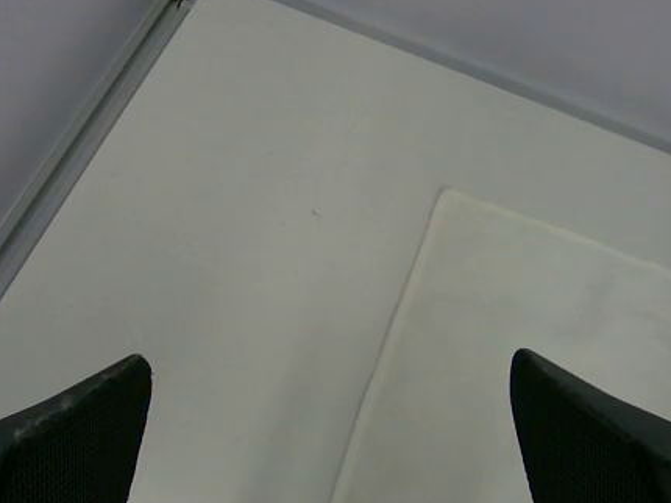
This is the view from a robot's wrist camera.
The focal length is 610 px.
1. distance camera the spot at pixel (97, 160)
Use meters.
0.532
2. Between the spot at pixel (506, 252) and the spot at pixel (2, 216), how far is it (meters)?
0.444
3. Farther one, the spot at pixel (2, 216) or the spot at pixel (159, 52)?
spot at pixel (159, 52)
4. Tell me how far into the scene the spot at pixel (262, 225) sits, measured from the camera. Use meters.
0.528
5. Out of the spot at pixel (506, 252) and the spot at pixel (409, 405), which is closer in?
spot at pixel (409, 405)
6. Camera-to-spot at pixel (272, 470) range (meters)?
0.433
